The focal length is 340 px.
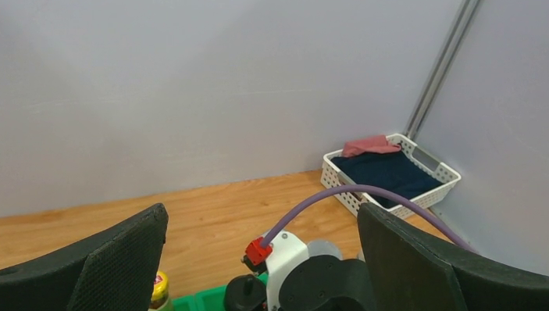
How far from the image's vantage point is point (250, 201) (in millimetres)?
772

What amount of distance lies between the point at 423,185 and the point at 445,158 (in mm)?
127

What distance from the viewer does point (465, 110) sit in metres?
0.816

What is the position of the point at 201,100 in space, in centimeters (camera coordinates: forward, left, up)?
(65.6, 14.4, 10.7)

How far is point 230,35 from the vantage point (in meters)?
0.602

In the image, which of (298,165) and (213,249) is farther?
(298,165)

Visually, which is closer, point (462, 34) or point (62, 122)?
point (62, 122)

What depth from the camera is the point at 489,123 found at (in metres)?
0.766

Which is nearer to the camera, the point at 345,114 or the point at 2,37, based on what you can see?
the point at 2,37

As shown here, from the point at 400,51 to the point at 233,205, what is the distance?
514mm

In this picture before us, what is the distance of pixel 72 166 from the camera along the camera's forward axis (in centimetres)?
62.9

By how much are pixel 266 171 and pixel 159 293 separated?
498mm

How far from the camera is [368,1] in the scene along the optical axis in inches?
26.48

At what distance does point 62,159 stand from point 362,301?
60.6cm

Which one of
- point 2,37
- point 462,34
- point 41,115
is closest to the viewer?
point 2,37

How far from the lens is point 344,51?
0.720 meters

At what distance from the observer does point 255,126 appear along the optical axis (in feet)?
2.442

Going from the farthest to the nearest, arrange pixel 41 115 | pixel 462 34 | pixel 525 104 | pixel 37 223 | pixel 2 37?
pixel 462 34 → pixel 525 104 → pixel 37 223 → pixel 41 115 → pixel 2 37

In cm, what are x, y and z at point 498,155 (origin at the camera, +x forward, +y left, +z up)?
(75.5, -49.7, 0.1)

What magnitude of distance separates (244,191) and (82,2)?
0.485 m

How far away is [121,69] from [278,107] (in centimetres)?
32.2

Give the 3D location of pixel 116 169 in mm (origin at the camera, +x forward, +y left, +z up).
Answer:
(670, 319, -28)

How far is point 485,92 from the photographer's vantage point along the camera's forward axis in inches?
30.11
